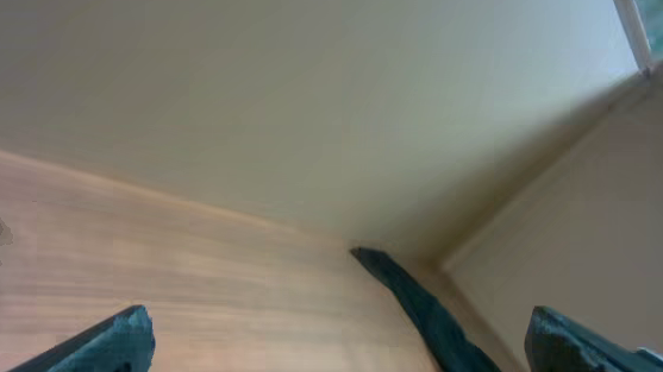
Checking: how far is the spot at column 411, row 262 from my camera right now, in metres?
1.022
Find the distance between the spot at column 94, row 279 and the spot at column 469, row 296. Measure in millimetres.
918
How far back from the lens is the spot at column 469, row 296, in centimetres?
105.2
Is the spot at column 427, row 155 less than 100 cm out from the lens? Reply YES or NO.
YES
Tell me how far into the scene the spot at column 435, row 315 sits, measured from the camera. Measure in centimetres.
80.0
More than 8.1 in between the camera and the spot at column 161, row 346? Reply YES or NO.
YES
